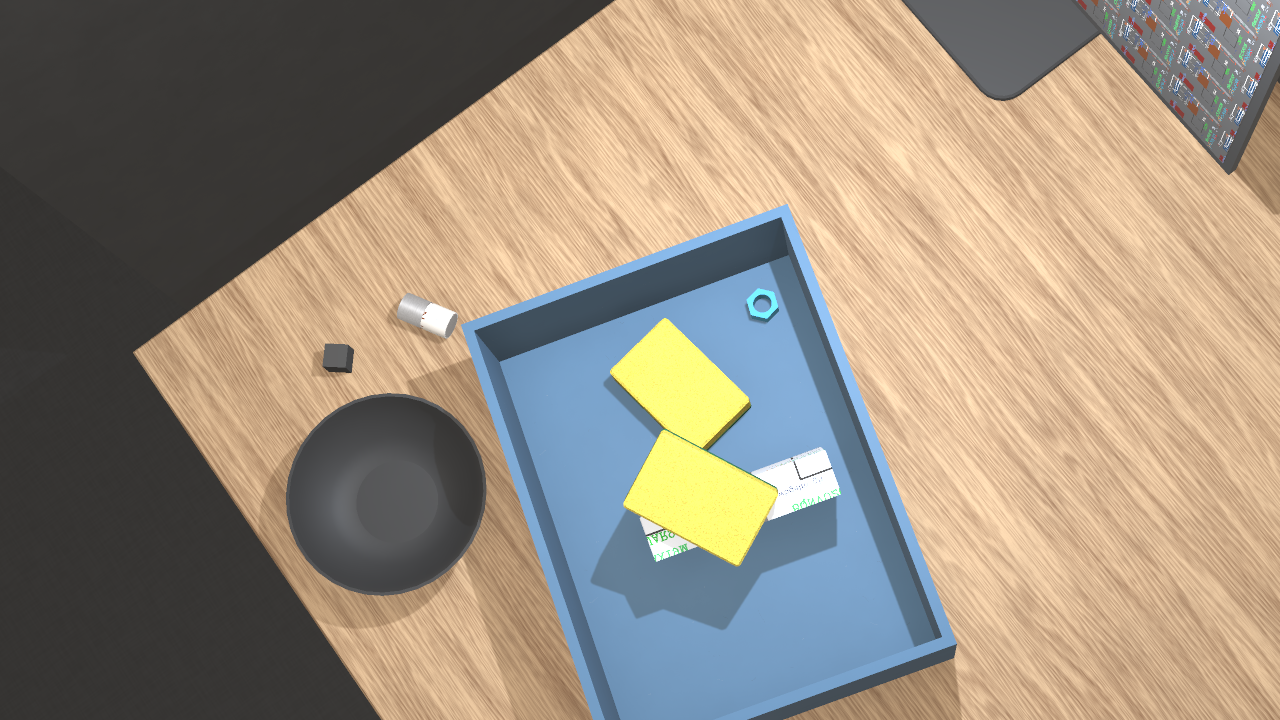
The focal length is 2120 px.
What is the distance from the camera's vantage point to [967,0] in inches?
77.09

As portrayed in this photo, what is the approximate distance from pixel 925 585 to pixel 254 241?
1.152 meters

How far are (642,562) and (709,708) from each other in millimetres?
141

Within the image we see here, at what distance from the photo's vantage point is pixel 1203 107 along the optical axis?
1.721m

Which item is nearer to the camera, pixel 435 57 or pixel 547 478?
pixel 547 478

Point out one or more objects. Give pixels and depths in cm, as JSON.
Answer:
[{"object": "battery", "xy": [427, 315], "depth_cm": 193.5}, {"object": "nut", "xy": [758, 296], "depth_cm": 191.4}]

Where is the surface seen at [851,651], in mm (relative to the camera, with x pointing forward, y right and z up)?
(1840, 184, -253)

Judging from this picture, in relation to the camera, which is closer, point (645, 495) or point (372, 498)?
point (645, 495)

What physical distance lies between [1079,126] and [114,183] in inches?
39.83

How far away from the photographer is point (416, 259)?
77.83 inches

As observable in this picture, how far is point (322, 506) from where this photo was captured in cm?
191.5

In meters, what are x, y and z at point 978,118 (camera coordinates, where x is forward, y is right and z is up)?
(1.941, 0.310, 0.221)

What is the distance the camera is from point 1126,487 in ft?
6.059

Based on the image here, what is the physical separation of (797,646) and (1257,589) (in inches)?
15.59

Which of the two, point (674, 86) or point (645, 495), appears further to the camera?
point (674, 86)

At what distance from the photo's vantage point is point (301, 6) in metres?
2.192

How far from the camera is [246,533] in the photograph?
2915 millimetres

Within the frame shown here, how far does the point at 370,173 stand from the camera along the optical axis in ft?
8.619
